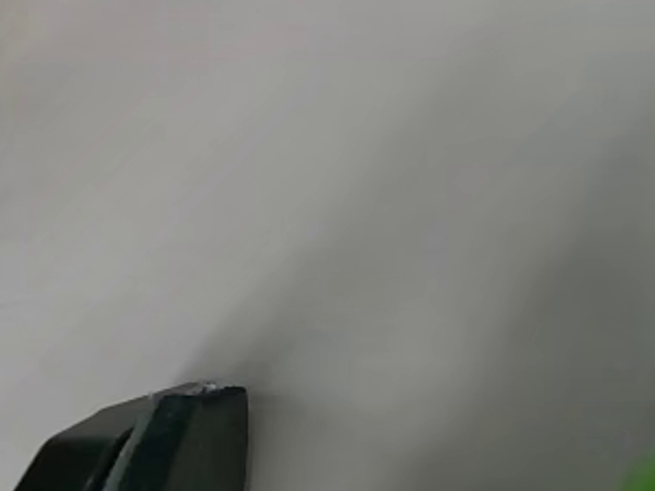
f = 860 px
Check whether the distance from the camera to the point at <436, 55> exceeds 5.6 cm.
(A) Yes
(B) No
A
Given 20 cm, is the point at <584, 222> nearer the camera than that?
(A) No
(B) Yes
B
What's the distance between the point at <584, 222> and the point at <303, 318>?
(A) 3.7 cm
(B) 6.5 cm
A
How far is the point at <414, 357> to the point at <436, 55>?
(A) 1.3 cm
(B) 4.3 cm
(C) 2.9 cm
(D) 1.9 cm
B
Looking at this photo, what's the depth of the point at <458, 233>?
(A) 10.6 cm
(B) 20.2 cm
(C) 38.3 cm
A
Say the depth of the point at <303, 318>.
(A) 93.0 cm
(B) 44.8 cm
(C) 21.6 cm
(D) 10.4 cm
D
